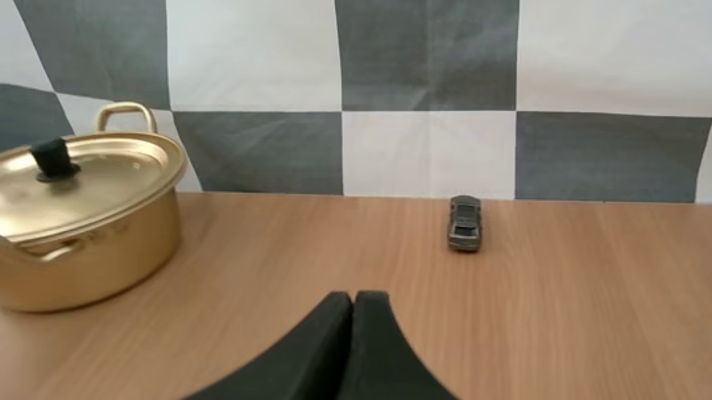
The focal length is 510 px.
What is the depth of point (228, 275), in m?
0.379
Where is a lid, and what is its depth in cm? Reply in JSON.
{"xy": [58, 188], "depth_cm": 35.2}
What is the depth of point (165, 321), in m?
0.336
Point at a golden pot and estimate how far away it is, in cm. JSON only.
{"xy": [85, 219], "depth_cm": 31.8}
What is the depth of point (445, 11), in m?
0.429
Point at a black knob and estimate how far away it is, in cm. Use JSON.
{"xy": [52, 160], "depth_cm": 35.9}
